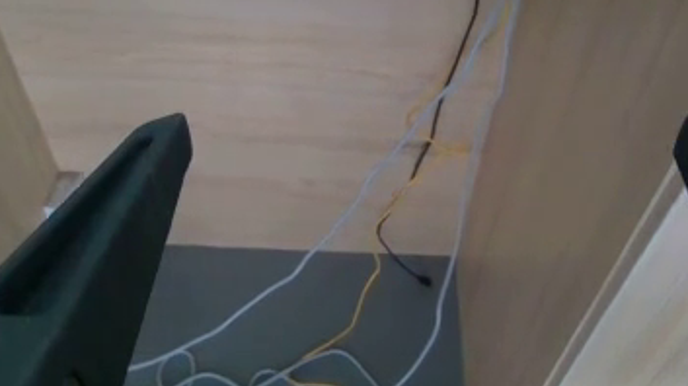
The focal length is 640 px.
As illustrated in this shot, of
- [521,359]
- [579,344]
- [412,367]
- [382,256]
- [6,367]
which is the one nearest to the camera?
[6,367]

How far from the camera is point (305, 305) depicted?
1243 mm

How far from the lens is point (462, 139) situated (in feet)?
3.439

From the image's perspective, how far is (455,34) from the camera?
903 mm

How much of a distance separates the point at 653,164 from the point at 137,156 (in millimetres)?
430

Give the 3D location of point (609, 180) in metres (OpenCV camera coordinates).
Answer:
(0.229, -0.011, 0.541)

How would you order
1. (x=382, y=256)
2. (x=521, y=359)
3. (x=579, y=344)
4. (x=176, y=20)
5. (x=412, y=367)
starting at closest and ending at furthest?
(x=579, y=344) → (x=521, y=359) → (x=176, y=20) → (x=412, y=367) → (x=382, y=256)

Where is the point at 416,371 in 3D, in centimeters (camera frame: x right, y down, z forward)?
(13.1, 31.7, 116.4)

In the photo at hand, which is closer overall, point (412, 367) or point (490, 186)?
point (490, 186)

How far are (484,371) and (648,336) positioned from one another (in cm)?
45.5

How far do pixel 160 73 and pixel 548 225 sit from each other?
623mm

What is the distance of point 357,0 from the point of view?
878 millimetres

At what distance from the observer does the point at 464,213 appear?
3.862 feet

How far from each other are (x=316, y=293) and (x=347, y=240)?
0.119 metres

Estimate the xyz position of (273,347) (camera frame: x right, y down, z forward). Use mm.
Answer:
(-123, 278, 1195)

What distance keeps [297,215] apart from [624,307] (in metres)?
0.771

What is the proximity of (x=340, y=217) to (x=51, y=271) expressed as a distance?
1.137m

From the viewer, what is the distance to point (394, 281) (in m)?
1.268

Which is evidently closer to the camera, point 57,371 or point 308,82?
point 57,371

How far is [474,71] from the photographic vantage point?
935mm

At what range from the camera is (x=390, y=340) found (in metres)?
1.200

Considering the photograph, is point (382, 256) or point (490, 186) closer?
point (490, 186)

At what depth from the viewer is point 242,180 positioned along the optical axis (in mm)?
1170
